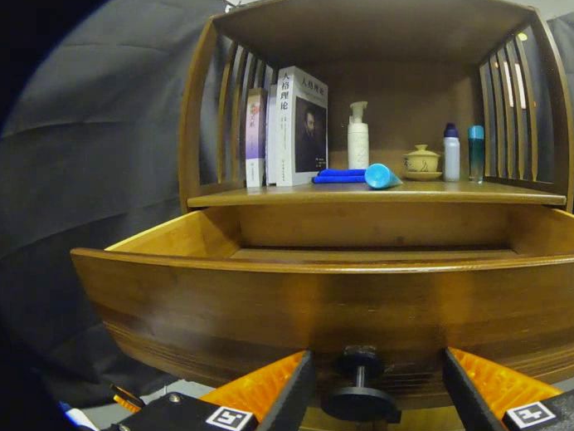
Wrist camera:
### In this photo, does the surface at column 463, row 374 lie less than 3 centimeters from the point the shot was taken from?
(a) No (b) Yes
a

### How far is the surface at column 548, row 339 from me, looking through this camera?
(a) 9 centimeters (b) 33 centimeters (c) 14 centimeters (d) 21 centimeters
a

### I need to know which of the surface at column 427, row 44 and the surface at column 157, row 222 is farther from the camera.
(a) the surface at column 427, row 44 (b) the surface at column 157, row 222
b

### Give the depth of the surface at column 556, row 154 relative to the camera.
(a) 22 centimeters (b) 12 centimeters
a

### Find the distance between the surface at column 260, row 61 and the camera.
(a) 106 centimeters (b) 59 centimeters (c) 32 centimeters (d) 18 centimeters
b

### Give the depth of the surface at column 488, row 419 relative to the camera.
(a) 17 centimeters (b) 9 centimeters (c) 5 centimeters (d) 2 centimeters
c

